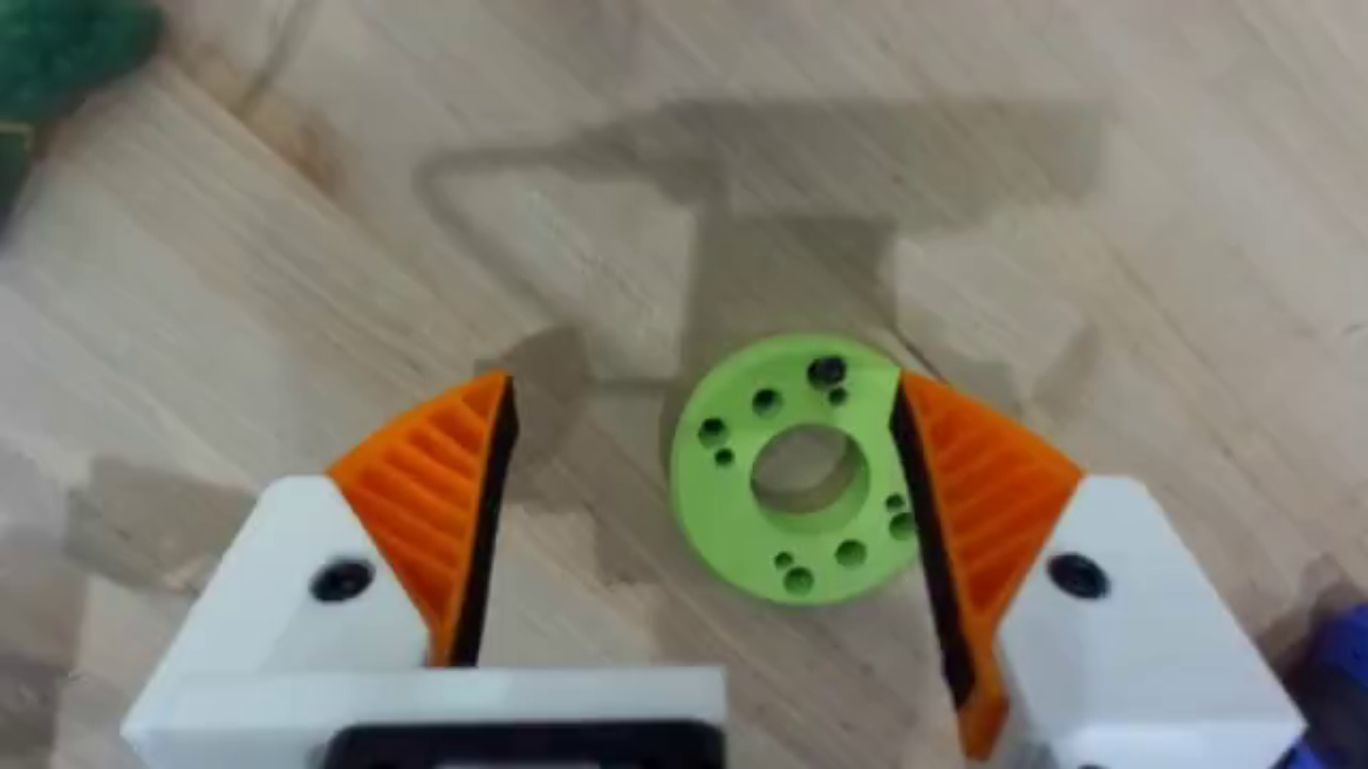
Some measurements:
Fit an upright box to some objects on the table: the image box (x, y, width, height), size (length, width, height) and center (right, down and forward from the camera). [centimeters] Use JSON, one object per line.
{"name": "green round plastic disc", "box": [671, 335, 246, 270], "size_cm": [8.6, 7.3, 2.1], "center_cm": [3.4, 2.7, 25.5]}

